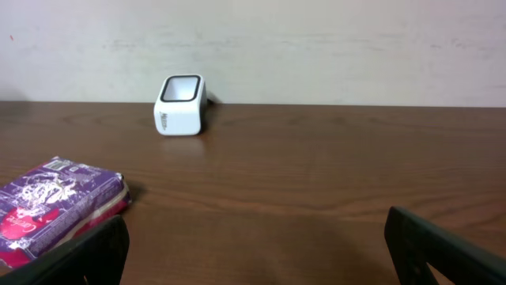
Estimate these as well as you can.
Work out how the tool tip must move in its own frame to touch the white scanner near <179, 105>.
Shift 0.133 m to the left, 0.065 m down and 0.383 m forward.
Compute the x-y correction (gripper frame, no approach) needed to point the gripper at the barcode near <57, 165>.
To line the gripper up with the barcode near <57, 165> in its own frame, it should move 0.254 m to the left and 0.096 m down.
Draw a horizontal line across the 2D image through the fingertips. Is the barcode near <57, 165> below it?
No.
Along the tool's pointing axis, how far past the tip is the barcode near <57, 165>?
0.215 m more.
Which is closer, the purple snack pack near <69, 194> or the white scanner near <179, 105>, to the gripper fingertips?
The purple snack pack.
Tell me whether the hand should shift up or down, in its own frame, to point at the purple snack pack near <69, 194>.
The gripper should go down.
